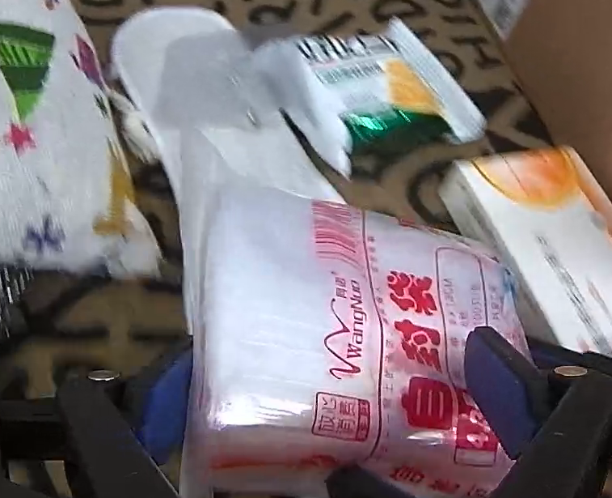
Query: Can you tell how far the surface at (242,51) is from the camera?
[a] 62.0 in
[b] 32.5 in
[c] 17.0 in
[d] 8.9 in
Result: d
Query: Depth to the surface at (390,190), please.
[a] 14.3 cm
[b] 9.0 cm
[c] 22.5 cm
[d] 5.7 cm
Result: c
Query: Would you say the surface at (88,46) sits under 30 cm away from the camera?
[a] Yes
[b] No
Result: a
